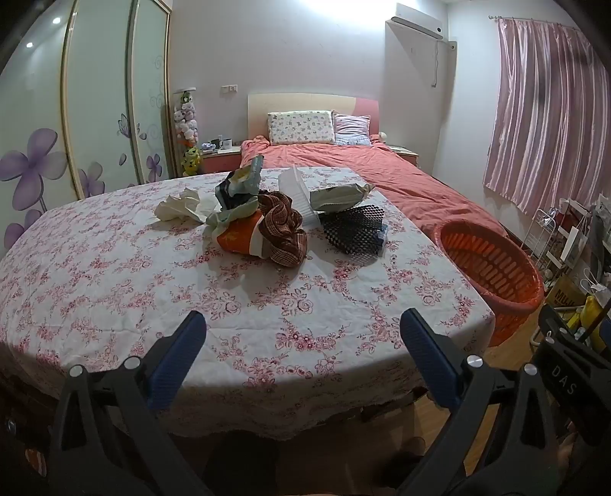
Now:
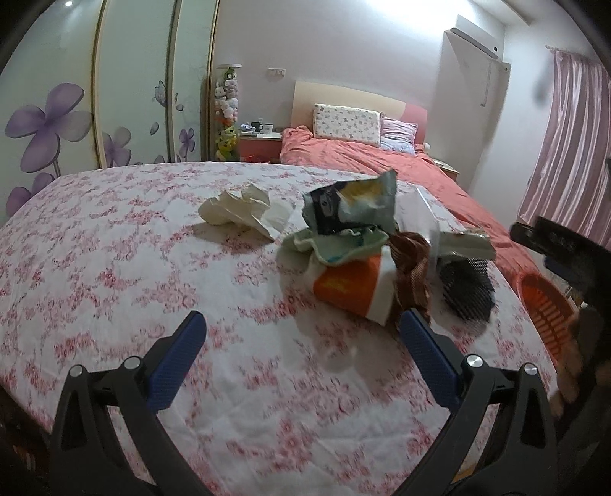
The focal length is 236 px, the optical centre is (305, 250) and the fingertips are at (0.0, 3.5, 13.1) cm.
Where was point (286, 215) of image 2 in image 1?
[213, 206]
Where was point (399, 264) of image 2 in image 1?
[263, 214]
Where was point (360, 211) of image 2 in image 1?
[237, 186]
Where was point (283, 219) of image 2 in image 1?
[211, 209]
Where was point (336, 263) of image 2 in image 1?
[226, 221]
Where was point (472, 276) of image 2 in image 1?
[354, 221]
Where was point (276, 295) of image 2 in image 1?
[198, 252]
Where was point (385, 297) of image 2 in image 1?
[258, 237]
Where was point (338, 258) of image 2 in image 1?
[226, 218]
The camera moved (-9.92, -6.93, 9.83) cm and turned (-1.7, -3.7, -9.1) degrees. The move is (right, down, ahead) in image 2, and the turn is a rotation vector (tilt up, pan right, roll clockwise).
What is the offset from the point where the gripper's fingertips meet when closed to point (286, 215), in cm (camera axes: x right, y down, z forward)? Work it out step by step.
Match in image 1: (213, 206)
Lens distortion: too large to triangulate
Depth ≈ 30.7 cm
Right of the camera = (x - centre x) * depth / focal length = (286 - 305) * 30.7 / 236 = -2.5 cm
Down from the camera = (y - centre y) * depth / focal length = (215 - 250) * 30.7 / 236 = -4.6 cm
From the fingertips = (right, down, depth) - fingertips = (-2.5, -4.6, 30.7) - (0.0, 3.5, 13.1) = (-2.5, -8.1, 17.6) cm
If I closed now, would that point be between the fingertips? no
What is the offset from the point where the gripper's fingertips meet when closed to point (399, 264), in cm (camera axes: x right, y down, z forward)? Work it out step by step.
Match in image 1: (263, 214)
Lens distortion: small
Without the rotation = (263, 214) rotated by (1.7, 3.7, 9.1) degrees = (285, 202)
Parallax in x = 285 - 399 = -114 px
Pixels from centre = 285 - 305 = -20 px
Depth = (focal length * move right - pixels from centre * move ahead) / parallax = (236 * (-9.92) - (-20) * 9.83) / (-114) = (-2341.12 - (-196.6)) / (-114) = -2144.52 / (-114) = 18.8 cm
Right of the camera ≈ 8.0 cm
Down from the camera ≈ 1.3 cm
From the fingertips = (right, down, depth) - fingertips = (8.0, 1.3, 18.8) - (0.0, 3.5, 13.1) = (8.0, -2.2, 5.7) cm
If I closed now, would that point be between the fingertips? no
